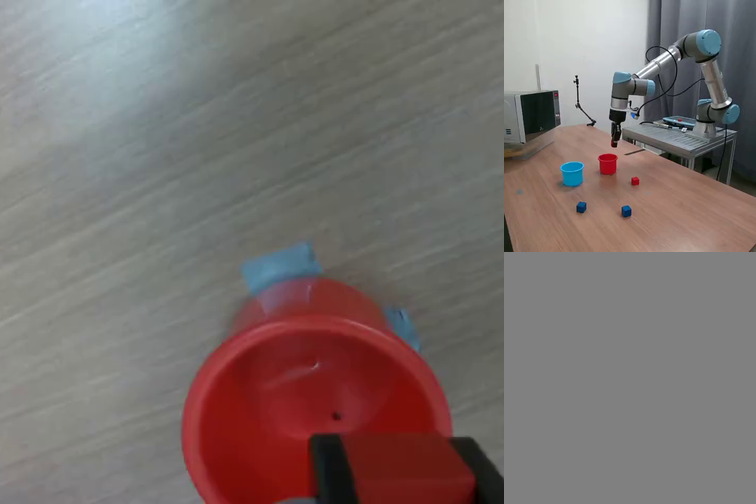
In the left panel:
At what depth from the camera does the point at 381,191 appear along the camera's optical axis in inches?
10.92

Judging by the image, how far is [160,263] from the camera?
292 millimetres

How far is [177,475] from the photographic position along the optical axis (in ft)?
1.049

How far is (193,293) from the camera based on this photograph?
0.295 meters

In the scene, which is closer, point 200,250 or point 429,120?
point 429,120

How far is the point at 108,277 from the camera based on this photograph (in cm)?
29.6

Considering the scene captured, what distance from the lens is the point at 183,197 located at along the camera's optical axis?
28.4 cm

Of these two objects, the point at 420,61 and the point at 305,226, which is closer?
the point at 420,61

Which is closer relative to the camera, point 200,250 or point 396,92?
point 396,92

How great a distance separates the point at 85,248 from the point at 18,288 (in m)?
0.038

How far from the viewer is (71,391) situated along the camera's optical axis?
312mm

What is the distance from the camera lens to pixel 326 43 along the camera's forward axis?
0.865 feet

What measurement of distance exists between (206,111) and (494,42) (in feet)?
0.394

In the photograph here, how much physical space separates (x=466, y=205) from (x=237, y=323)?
0.365 feet

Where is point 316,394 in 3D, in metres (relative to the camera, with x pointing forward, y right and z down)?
(0.296, 0.030, 0.066)

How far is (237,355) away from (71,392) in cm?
12.5

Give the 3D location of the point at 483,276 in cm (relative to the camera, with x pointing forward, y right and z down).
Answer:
(28.4, 10.2, 1.1)

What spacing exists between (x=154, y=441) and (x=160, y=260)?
0.093m

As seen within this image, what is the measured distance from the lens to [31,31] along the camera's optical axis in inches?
10.64

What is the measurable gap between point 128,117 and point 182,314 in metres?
0.092

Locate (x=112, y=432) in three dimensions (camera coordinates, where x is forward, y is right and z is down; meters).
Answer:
(0.316, -0.068, 0.088)
